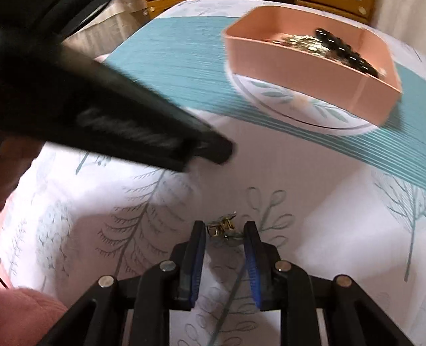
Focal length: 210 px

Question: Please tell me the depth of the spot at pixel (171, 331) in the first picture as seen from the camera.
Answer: That's 106 millimetres.

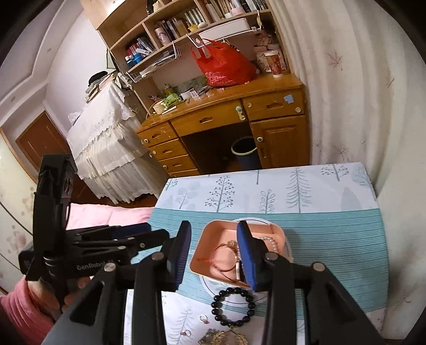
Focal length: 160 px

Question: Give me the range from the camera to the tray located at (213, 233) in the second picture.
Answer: Looks like 365 millimetres.

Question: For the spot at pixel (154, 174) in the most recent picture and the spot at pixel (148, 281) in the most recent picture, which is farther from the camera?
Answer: The spot at pixel (154, 174) in the most recent picture is the farther one.

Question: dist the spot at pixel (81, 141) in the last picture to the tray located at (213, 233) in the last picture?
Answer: Best guess: 1966 millimetres.

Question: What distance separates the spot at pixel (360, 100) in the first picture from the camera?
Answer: 138 millimetres, roughly.

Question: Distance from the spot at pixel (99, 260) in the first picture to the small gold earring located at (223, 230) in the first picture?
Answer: About 105 millimetres apart.

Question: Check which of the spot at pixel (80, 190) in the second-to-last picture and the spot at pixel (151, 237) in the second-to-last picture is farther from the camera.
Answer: That's the spot at pixel (80, 190) in the second-to-last picture.

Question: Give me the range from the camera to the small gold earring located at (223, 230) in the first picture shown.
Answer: I'd say 130 millimetres.

